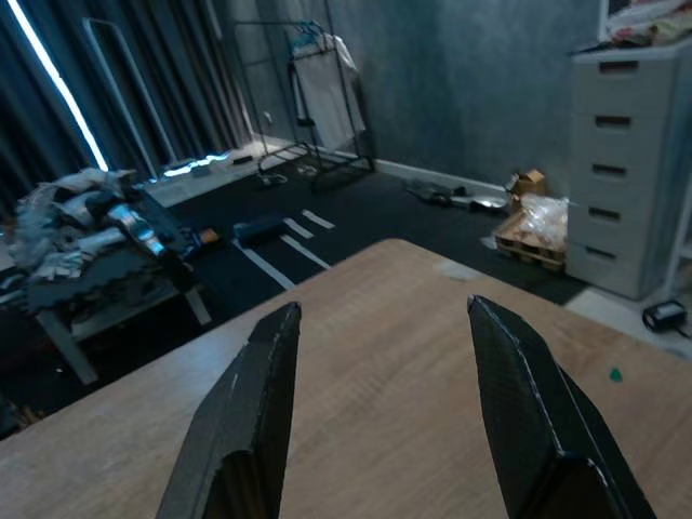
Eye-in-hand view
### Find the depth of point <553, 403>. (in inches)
2.8 in

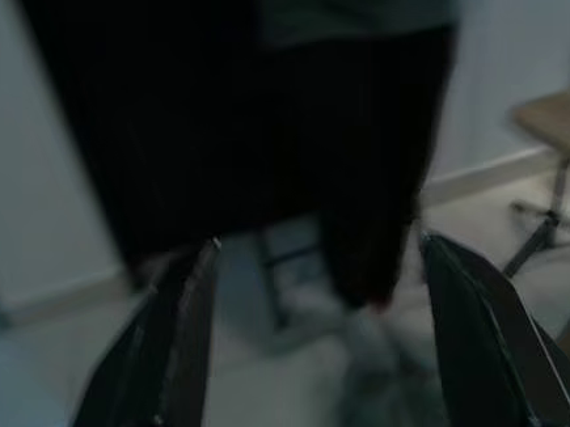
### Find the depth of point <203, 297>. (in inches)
4.0 in

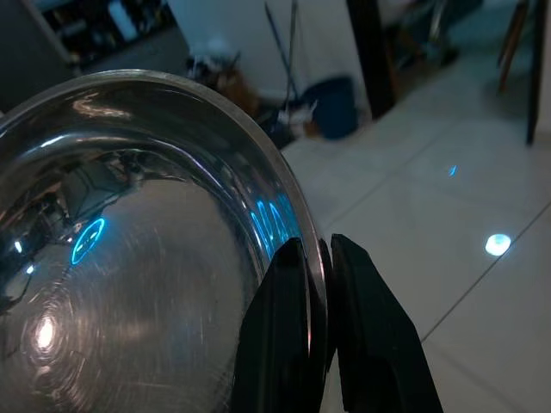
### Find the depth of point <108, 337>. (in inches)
5.1 in

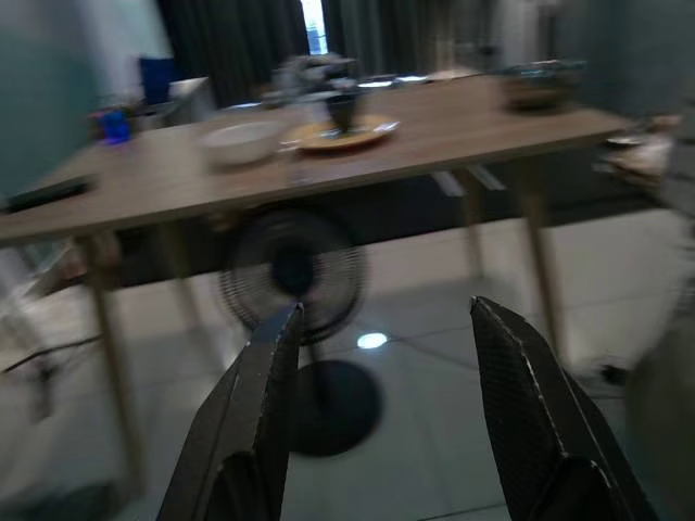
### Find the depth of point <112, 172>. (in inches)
35.7 in

